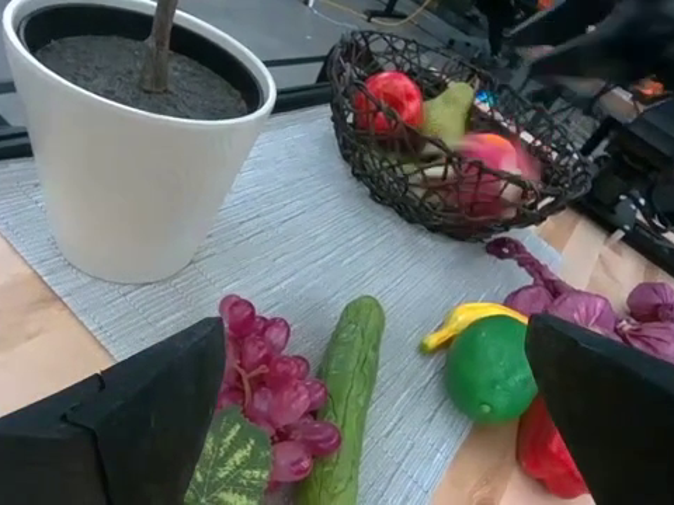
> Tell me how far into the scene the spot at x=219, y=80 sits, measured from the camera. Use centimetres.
29.2 cm
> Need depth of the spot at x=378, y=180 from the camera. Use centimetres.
46.2 cm
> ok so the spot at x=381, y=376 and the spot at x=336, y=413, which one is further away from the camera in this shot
The spot at x=381, y=376
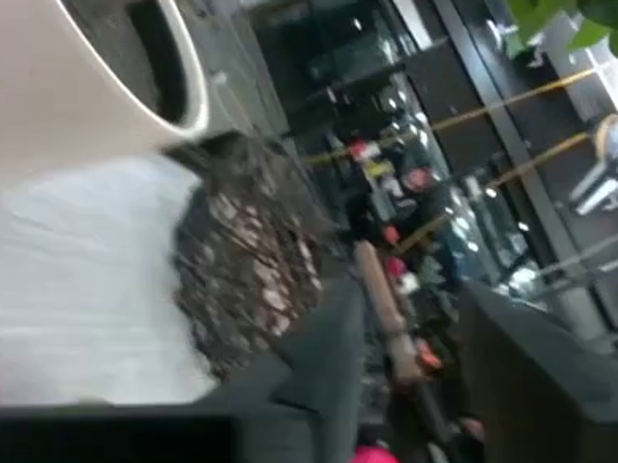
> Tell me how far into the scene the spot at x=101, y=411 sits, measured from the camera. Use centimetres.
3.8 cm
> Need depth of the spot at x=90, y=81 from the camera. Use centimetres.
17.6 cm
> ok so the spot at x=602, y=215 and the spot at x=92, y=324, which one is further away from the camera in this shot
The spot at x=602, y=215
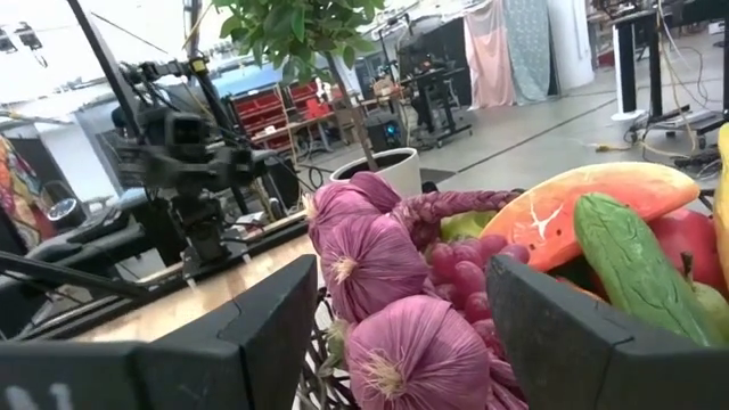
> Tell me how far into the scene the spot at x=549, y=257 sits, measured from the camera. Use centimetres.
24.8 cm
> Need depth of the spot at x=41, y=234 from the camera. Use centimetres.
272.1 cm
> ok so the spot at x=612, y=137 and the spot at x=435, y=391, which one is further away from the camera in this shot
The spot at x=612, y=137
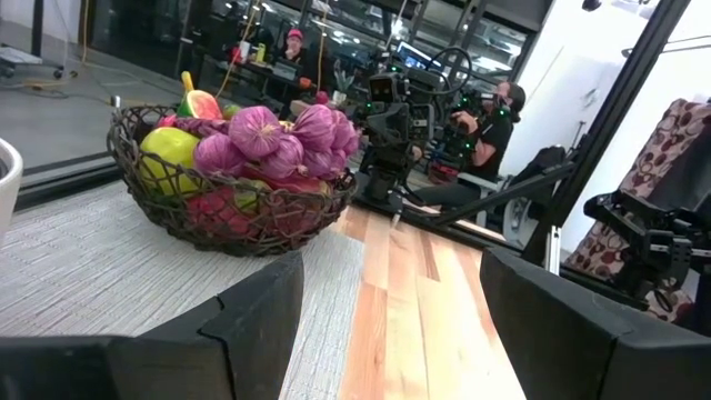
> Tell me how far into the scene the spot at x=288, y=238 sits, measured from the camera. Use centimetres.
41.6 cm
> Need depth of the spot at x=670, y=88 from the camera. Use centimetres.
323.8 cm
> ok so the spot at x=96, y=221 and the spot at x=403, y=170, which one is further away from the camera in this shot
The spot at x=403, y=170
